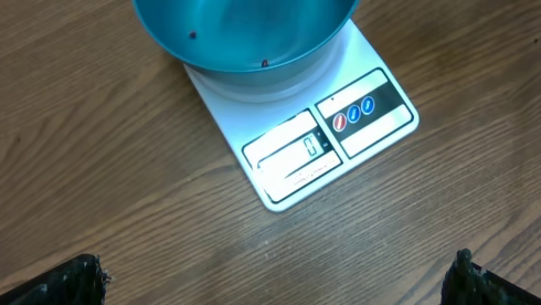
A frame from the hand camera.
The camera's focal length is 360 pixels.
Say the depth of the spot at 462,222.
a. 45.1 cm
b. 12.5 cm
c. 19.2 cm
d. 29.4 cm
d
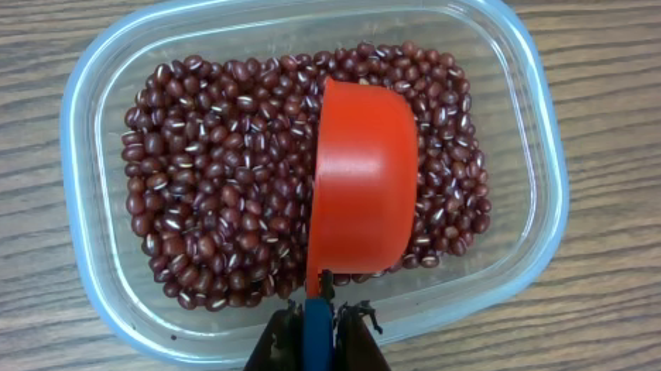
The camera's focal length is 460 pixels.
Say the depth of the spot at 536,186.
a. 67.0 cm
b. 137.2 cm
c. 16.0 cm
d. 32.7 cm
c
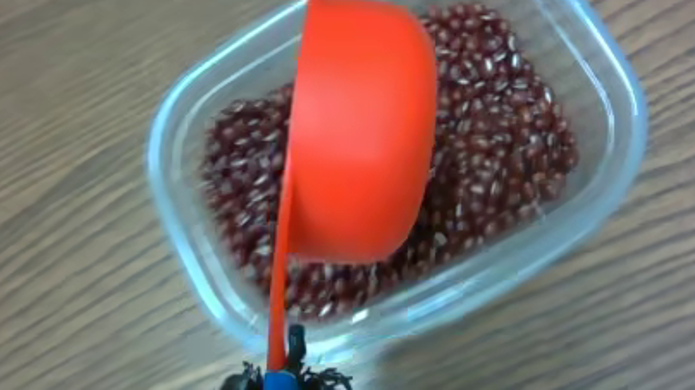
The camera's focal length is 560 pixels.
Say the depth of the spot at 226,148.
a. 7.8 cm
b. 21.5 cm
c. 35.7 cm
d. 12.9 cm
b
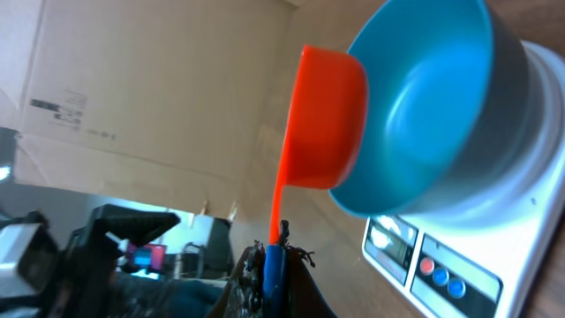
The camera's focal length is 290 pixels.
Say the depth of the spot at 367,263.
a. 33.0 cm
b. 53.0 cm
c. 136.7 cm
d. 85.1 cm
a
